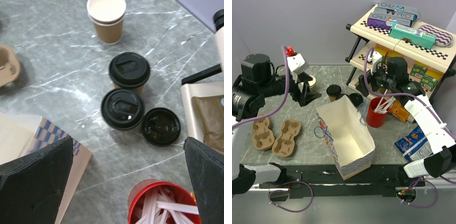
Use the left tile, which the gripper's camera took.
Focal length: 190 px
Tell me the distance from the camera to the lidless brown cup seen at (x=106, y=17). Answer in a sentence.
The camera sees the lidless brown cup seen at (x=106, y=17) at a depth of 43.6 centimeters.
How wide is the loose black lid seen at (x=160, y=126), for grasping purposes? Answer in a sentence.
In reality, the loose black lid seen at (x=160, y=126) is 9.0 centimeters wide.
